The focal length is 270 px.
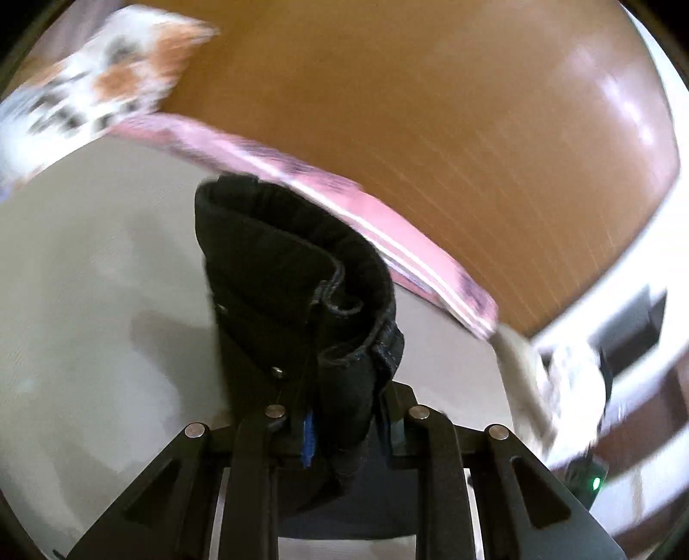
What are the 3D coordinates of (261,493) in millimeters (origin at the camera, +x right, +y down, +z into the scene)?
(-19, 45, 44)

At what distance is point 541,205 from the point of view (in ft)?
1.84

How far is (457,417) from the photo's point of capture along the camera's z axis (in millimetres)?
434

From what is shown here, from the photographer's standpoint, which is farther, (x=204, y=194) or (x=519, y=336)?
(x=519, y=336)

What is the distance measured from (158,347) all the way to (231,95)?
56.3 centimetres

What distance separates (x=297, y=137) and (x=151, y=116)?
335 mm

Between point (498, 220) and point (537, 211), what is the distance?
129 millimetres

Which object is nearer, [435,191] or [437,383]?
[437,383]

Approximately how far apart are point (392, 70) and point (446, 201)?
1.148 ft

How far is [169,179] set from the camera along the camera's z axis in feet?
1.09

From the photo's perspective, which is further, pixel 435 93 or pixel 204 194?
pixel 435 93

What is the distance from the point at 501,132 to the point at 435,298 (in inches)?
17.26

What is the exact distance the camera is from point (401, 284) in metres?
0.56

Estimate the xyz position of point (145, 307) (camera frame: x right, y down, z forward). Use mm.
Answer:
(-211, 18, 221)

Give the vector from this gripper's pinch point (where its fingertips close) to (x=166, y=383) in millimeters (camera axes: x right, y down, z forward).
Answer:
(-169, 52, 67)

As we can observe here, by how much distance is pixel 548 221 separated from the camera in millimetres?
585

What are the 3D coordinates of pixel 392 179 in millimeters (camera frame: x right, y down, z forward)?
(112, -265, 587)

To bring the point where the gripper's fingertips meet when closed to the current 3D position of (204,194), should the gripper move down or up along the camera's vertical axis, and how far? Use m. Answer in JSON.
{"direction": "up", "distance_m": 0.092}

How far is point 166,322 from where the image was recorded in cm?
23.1

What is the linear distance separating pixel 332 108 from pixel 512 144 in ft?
1.42

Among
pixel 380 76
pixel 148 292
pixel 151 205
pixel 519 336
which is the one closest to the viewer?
pixel 148 292

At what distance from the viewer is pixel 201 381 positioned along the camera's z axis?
22.3 centimetres

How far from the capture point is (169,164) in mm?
348

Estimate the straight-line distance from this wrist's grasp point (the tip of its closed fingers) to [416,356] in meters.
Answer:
0.37

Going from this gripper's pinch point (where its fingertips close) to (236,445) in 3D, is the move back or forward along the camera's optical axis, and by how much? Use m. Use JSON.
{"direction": "back", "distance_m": 0.072}

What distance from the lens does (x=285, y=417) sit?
74 millimetres

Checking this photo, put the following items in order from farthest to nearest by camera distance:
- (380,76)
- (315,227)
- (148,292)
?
(380,76) → (148,292) → (315,227)
